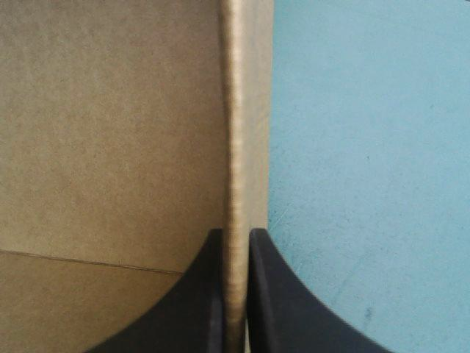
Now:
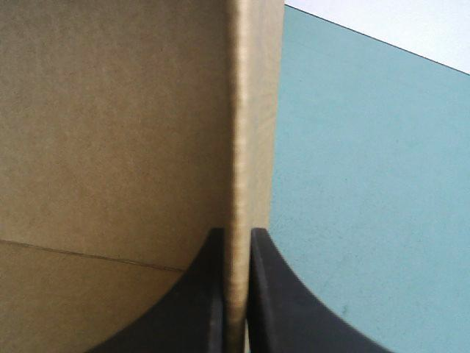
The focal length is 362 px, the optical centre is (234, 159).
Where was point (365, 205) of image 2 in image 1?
[392, 187]
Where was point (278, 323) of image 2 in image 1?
on the gripper
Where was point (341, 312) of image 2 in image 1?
[364, 316]
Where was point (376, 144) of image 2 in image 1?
[405, 112]
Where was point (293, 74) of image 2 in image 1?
[301, 34]
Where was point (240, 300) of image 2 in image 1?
moved
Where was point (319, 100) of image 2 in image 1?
[334, 63]
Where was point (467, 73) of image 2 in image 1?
out of view
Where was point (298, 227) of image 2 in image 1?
[310, 217]
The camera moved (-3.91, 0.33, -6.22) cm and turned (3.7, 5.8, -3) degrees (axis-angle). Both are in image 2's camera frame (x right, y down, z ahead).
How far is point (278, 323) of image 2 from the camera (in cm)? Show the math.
In image 1: it moves with the camera, so can't triangulate
Depth ≈ 6.8 cm
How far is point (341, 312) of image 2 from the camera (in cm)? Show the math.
In image 1: (364, 316)
Lens distortion: small
With the camera's turn undone = (364, 316) rotated by (-3.7, -5.8, 3) degrees = (318, 345)
Disparity in y = 345 - 312 = 33 px
Pixels from centre = 345 - 159 = 186 px
Depth = (focal length * move down - pixels from centre * move ahead) / disparity = (362 * 0.33 - 186 * (-6.22)) / 33 = (119.46 - (-1156.92)) / 33 = 1276.38 / 33 = 38.7 cm
